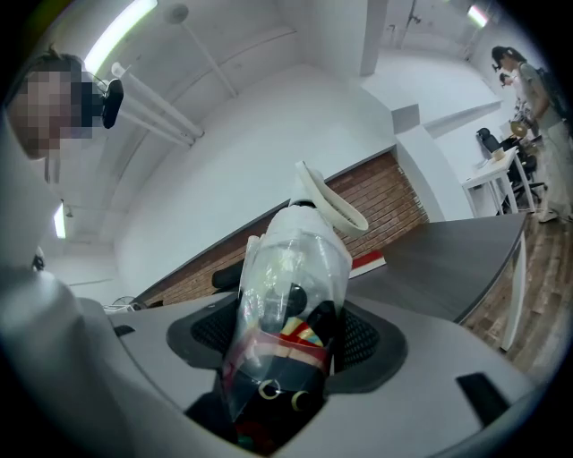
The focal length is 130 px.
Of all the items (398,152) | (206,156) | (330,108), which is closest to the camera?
(398,152)

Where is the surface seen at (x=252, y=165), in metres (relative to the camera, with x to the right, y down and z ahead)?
(-0.308, -0.599, 1.193)

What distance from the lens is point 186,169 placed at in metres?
1.414

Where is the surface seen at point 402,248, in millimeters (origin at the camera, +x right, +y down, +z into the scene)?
(728, 124, 687)

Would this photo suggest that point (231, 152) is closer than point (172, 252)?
Yes

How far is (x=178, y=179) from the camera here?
144.0 centimetres

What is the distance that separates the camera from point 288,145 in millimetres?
1117

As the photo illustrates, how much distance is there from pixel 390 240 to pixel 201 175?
2.024 m

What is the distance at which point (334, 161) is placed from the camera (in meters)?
1.021

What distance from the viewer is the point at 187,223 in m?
1.364

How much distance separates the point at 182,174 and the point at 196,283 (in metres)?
1.408

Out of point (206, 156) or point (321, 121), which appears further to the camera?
point (206, 156)

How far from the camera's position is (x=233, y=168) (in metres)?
1.243

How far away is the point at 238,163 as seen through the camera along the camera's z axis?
123.2 centimetres

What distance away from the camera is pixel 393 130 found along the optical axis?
2.686ft

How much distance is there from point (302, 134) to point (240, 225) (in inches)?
39.93

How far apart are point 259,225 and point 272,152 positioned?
2.319ft

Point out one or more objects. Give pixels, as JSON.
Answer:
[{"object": "white handle", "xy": [333, 204]}, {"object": "umbrella", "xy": [291, 268]}]
